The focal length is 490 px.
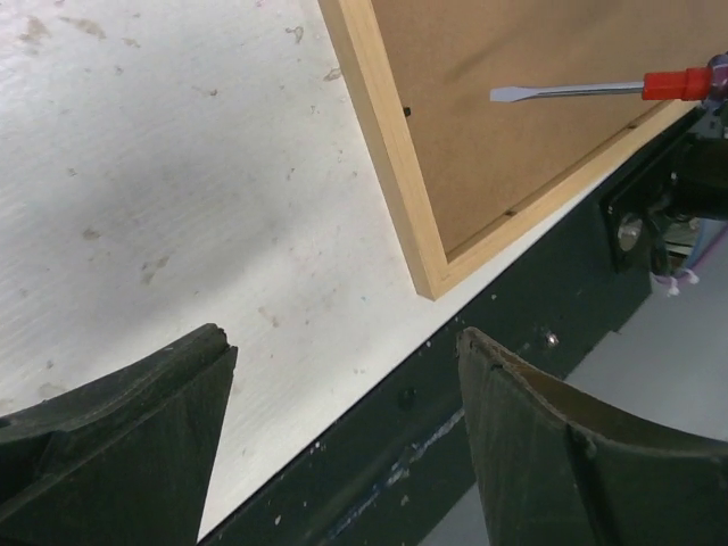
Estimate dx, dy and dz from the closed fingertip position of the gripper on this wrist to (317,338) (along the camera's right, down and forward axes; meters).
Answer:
(-0.016, 0.014, 0.101)

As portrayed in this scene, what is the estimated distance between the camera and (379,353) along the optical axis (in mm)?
276

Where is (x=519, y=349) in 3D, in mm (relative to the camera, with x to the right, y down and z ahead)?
(110, 54, 348)

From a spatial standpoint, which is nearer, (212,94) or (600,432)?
(600,432)

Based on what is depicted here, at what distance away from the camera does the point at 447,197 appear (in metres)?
0.266

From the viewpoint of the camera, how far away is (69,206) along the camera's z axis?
0.572 ft

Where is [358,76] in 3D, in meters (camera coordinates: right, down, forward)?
(-0.002, -0.086, 0.216)

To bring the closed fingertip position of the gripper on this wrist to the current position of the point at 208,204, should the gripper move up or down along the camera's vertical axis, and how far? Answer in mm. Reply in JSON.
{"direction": "up", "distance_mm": 47}

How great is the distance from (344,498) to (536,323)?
0.585 ft

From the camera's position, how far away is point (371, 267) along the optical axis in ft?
0.847

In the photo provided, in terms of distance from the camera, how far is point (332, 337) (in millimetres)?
255

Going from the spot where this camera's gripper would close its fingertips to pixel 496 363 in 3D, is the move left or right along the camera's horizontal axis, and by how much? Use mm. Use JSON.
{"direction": "right", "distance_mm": 36}

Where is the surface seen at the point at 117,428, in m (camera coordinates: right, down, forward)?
(-0.040, 0.025, 0.079)

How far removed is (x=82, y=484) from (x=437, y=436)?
274mm

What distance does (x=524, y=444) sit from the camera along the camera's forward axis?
0.087 metres

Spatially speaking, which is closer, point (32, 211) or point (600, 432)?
point (600, 432)

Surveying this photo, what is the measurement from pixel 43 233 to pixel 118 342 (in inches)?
1.99

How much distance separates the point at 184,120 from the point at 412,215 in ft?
0.372

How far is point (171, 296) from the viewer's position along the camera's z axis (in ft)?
0.666

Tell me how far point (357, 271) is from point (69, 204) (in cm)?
13.2

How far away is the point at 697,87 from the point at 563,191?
120 millimetres

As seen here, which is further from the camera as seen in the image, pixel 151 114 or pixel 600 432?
pixel 151 114

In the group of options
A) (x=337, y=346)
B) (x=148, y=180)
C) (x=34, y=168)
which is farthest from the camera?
(x=337, y=346)

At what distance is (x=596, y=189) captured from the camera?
35.6 centimetres

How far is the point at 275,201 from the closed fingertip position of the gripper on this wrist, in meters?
0.092

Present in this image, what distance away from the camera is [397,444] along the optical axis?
0.988ft

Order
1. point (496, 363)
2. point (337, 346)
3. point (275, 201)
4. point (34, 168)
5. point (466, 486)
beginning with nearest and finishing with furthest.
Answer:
point (496, 363), point (34, 168), point (275, 201), point (337, 346), point (466, 486)
